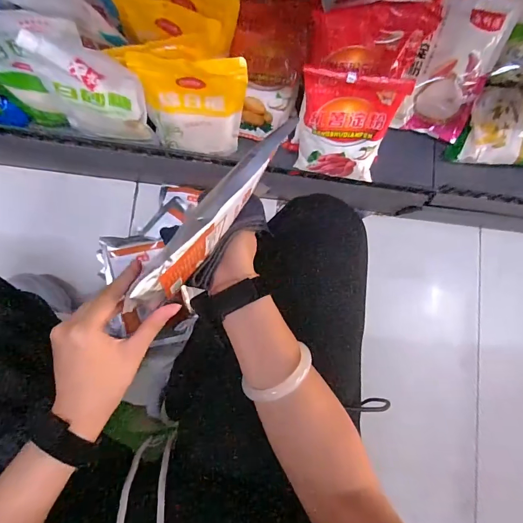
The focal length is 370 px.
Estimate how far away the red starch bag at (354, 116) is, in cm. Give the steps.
Opposite edges: (303, 71), (414, 86)
Physical size ≈ 16.6 cm
Size in pixels = √((414 − 303)² + (86 − 71)²) = 112 px
Depth = focal length × physical size / size in pixels = 370 × 16.6 / 112 = 54.8 cm
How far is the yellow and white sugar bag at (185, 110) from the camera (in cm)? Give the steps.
Opposite edges: (123, 63), (246, 63)
Physical size ≈ 17.5 cm
Size in pixels = 246 − 123 = 123 px
Depth = focal length × physical size / size in pixels = 370 × 17.5 / 123 = 52.6 cm
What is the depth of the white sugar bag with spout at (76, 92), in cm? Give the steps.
Opposite edges: (17, 33), (153, 139)
Physical size ≈ 24.3 cm
Size in pixels = √((153 − 17)² + (139 − 33)²) = 172 px
Depth = focal length × physical size / size in pixels = 370 × 24.3 / 172 = 52.3 cm
